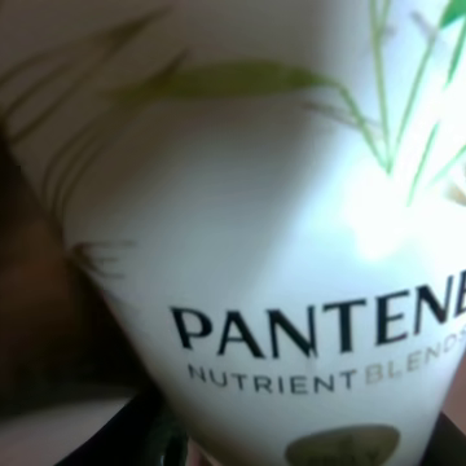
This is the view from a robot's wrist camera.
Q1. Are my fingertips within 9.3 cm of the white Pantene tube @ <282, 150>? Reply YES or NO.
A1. YES

